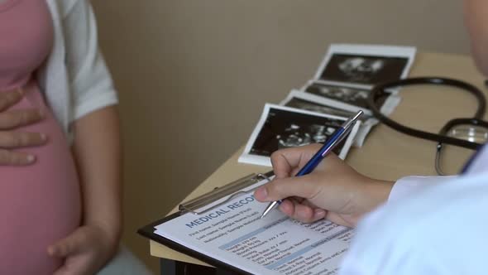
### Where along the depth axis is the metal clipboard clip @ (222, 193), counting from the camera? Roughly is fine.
about 956 millimetres

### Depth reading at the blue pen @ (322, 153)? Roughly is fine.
about 928 millimetres

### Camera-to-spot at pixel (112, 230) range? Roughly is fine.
about 1143 millimetres

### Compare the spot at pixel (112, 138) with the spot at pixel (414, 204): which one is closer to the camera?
the spot at pixel (414, 204)

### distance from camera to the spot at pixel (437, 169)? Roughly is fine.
about 1009 millimetres

